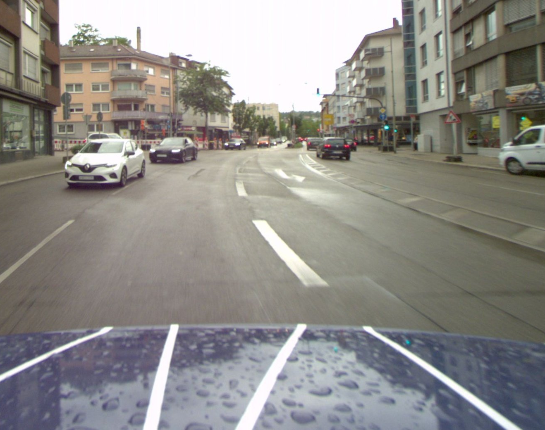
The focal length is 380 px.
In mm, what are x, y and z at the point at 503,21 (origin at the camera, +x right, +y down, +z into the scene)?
(11842, -10426, 22114)

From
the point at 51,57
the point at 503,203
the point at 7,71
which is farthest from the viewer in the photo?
the point at 51,57

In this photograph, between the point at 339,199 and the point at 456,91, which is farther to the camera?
the point at 456,91

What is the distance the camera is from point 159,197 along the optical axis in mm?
9556

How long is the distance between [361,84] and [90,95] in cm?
4547

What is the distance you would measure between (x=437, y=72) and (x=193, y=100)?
27704mm

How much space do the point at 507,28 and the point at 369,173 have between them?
12830 millimetres

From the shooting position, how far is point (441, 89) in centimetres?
3223

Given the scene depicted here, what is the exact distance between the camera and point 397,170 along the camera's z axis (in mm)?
19246

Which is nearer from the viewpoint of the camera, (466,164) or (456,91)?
(466,164)

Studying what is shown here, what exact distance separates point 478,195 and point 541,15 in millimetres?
14612

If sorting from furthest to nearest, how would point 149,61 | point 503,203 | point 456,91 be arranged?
point 149,61 → point 456,91 → point 503,203

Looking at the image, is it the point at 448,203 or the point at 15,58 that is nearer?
the point at 448,203

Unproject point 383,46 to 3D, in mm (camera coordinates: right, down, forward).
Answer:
(15091, -23646, 54915)

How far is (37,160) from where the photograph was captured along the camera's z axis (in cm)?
1927

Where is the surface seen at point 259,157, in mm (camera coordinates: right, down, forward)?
(-1106, -3872, 26289)

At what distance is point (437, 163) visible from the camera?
24.5 meters

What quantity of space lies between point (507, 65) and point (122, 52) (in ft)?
134

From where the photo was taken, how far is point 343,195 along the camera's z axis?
421 inches

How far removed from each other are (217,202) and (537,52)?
20592 millimetres

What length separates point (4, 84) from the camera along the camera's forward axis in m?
14.7

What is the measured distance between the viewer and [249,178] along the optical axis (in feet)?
46.6

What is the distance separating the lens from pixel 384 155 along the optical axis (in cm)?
3209
